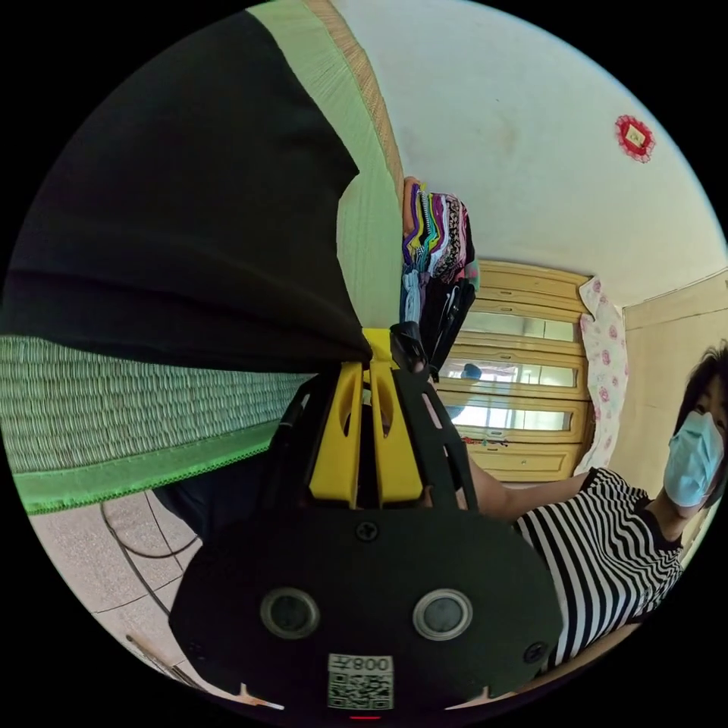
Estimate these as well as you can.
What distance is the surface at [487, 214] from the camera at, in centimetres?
It's about 88.6 centimetres away.
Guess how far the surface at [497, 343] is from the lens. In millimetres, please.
1424 millimetres.
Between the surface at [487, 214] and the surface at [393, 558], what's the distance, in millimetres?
Somewhere around 1425 millimetres.
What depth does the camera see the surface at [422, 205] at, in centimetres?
71.9 centimetres or so.
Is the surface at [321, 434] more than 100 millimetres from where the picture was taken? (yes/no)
No.
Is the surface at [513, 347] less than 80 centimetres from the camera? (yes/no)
No.
